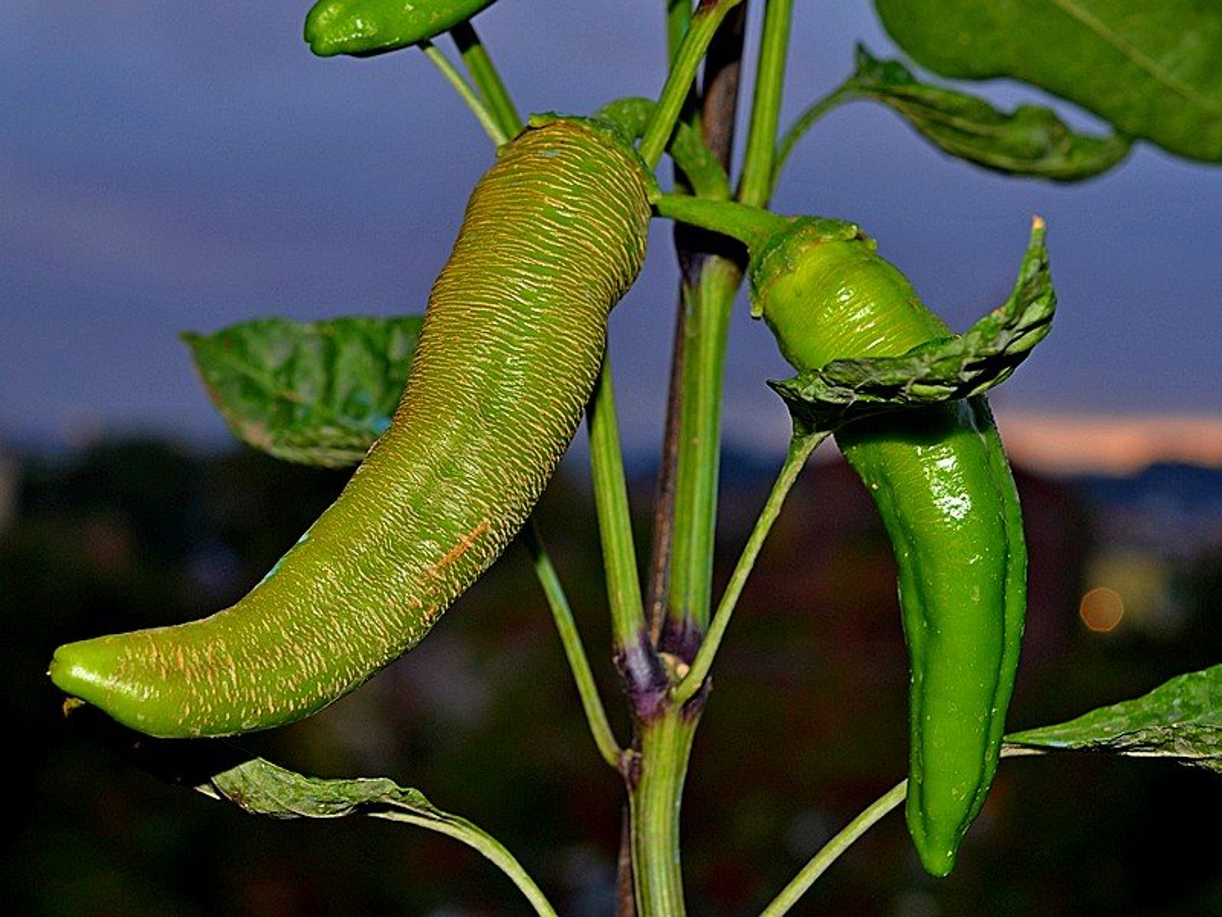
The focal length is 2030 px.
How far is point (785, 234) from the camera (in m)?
0.251
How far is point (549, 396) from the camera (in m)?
0.242
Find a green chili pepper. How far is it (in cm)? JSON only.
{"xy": [921, 518], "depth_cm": 25.3}
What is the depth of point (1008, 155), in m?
0.367
